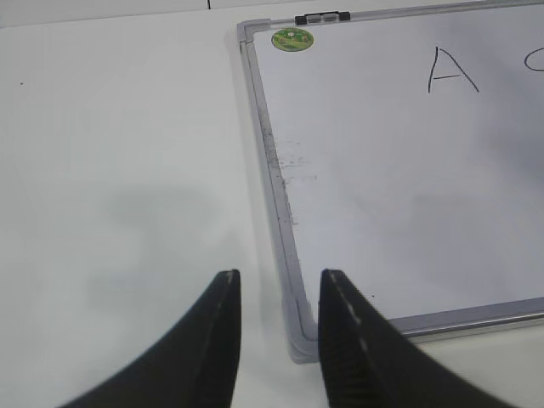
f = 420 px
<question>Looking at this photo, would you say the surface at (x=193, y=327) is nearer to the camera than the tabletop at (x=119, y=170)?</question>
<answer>Yes</answer>
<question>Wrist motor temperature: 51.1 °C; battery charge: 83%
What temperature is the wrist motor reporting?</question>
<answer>The wrist motor is reporting 51.1 °C.</answer>
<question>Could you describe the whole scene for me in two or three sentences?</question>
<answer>A whiteboard with a grey frame lies on a smooth, pale surface and runs out of view on the right. It has a green oval mark near its top left corner, a black clip-like piece on the top edge, and black handwriting toward the upper right. Two dark, blurry gripper fingers poke in from the bottom, and the left part of the surface is mostly bare.</answer>
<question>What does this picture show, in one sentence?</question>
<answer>A grey-framed whiteboard with some black handwriting lies on a pale surface, with two dark gripper fingers reaching in from the bottom edge.</answer>
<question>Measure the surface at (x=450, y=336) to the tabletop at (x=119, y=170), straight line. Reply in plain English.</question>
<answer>The Euclidean distance from the surface at (x=450, y=336) to the tabletop at (x=119, y=170) measures 0.326 meters.</answer>
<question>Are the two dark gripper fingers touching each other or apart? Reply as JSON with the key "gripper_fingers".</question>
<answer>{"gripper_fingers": "apart"}</answer>
